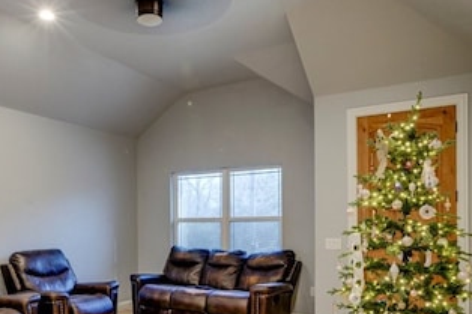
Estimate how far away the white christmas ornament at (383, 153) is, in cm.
300.1
